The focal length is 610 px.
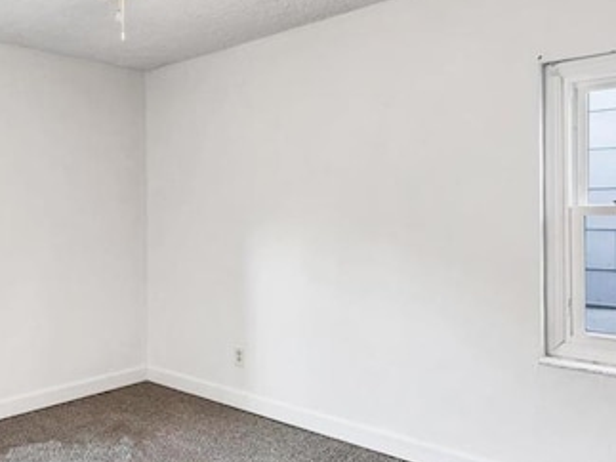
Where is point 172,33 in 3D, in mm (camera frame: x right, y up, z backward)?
(-809, 1179, -3489)

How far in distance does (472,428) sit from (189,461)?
1369mm

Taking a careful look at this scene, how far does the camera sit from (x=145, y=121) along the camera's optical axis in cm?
440

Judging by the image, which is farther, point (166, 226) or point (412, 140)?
point (166, 226)

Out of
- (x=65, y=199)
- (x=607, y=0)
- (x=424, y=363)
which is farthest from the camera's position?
(x=65, y=199)

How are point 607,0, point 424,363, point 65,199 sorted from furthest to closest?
point 65,199 > point 424,363 > point 607,0

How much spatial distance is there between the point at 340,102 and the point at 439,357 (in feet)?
4.71

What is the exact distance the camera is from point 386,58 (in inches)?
128

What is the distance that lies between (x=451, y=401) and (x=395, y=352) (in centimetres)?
34

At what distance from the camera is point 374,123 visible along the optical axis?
331cm

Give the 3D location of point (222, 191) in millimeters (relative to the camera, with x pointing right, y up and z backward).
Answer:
(-582, 263, -3998)

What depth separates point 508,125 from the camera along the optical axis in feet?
9.55

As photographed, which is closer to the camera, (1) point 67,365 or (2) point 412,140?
(2) point 412,140

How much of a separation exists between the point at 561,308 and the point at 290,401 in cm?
158

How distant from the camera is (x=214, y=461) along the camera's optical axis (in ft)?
10.1

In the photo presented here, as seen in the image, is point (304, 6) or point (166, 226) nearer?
point (304, 6)

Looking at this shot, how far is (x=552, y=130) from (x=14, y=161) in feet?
9.72

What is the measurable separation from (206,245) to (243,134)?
0.80m

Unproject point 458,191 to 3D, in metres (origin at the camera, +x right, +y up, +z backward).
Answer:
(0.69, 0.19, -3.06)

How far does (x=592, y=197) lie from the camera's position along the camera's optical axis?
2.85m

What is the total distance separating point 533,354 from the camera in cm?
289

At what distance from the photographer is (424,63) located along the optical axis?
3133mm

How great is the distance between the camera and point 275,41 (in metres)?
3.68
